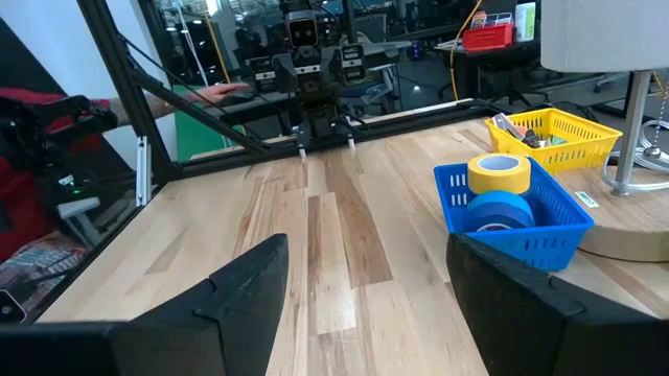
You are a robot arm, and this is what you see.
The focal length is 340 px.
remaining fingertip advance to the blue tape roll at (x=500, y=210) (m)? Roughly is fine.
0.18 m more.
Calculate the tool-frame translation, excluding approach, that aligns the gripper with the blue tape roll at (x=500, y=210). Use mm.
Go 136 mm to the right and 70 mm down.
